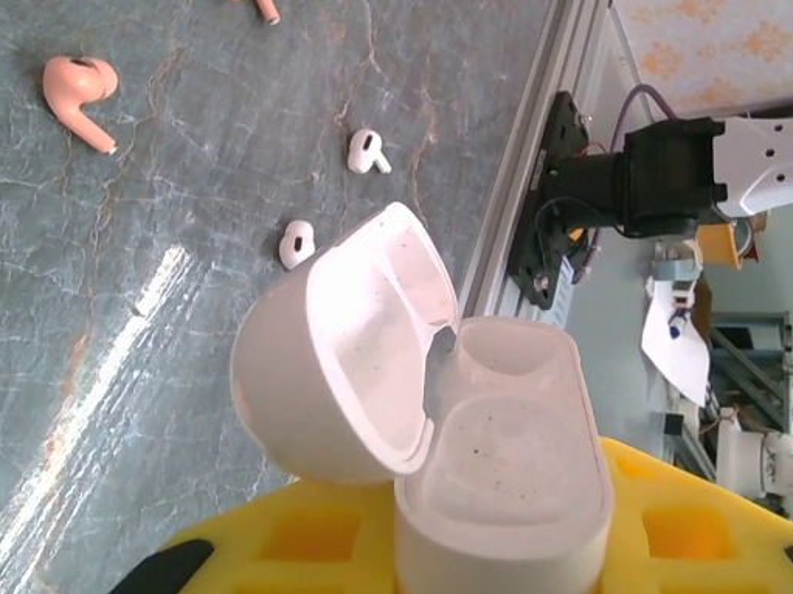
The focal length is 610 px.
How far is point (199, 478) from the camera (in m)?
0.235
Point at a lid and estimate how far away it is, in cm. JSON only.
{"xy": [349, 394], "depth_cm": 5.0}
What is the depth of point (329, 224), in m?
0.300
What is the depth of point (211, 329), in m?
0.243
